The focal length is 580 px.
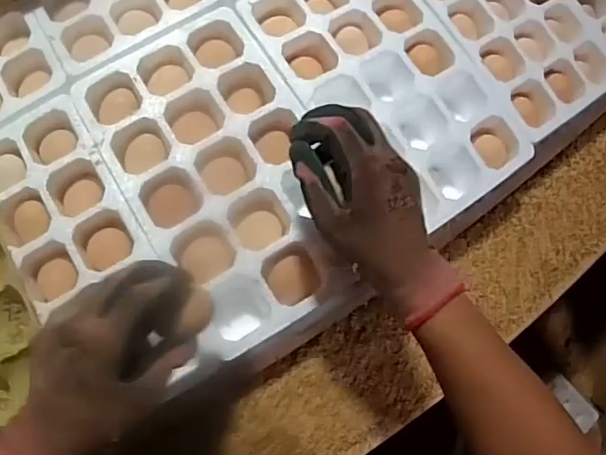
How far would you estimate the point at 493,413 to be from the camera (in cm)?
35.1

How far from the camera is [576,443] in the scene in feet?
1.111

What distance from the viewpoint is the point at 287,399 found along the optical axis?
1.768 ft

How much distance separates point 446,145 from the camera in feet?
1.786

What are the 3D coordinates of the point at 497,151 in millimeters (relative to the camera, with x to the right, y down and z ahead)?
(203, -73, 570)

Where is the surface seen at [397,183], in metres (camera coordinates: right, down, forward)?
(0.065, -0.029, 0.388)

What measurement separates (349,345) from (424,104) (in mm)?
246

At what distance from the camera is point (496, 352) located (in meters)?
0.367

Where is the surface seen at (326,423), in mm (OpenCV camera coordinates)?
(27, 195, 554)

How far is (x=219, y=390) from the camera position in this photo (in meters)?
0.522

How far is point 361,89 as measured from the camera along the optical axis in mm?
547

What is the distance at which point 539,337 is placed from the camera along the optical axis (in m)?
1.314

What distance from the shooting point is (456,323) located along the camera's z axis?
14.86 inches
